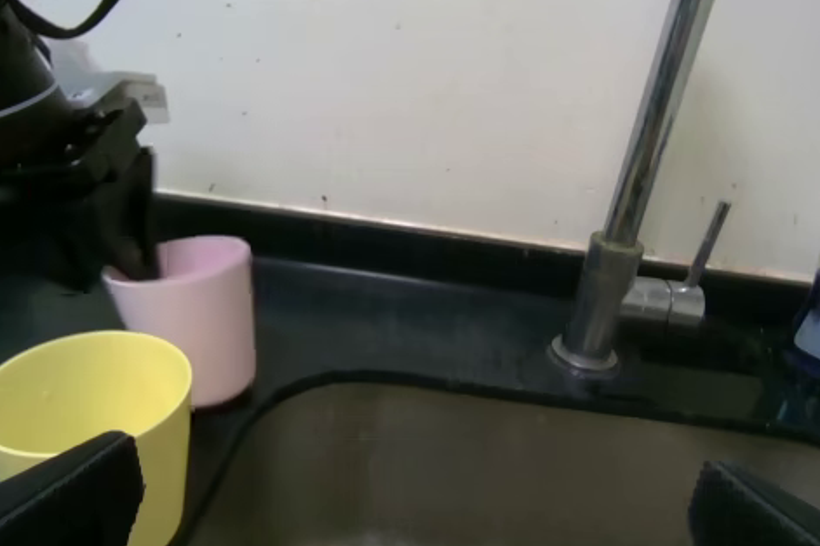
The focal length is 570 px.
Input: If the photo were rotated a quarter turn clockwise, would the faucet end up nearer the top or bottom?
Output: Bottom
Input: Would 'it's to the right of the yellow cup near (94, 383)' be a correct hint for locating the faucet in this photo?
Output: Yes
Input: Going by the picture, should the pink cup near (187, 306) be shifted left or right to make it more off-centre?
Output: Left
